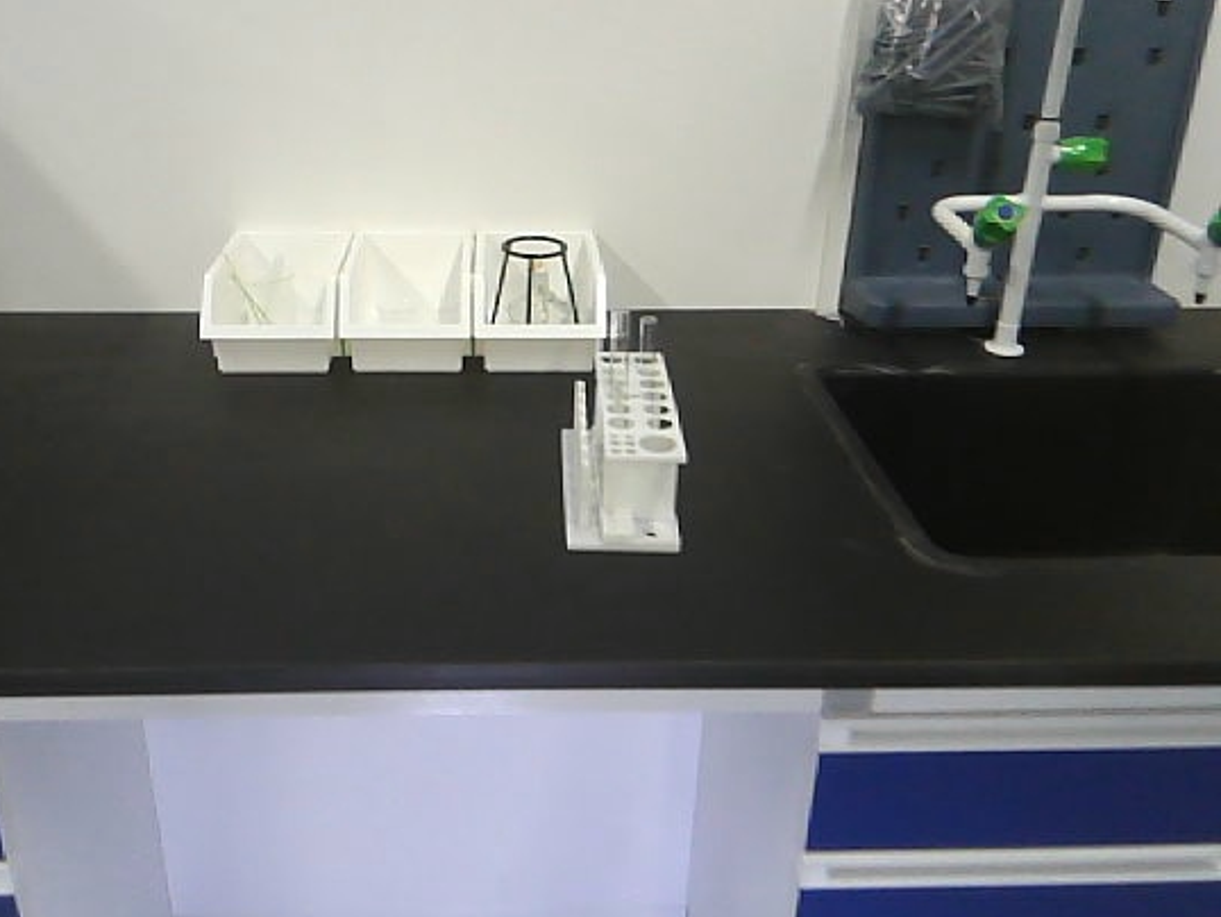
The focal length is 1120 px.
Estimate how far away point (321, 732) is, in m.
1.363
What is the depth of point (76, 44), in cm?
139.8
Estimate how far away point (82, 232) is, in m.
1.489
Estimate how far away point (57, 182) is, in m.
1.477
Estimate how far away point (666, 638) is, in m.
0.857
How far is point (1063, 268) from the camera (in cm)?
148.9
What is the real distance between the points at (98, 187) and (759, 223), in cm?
87.2
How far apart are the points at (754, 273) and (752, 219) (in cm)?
7.3
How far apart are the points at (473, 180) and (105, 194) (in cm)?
48.5
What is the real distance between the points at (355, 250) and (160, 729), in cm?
64.7
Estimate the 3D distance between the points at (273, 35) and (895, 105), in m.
0.761
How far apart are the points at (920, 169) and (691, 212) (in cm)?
29.6
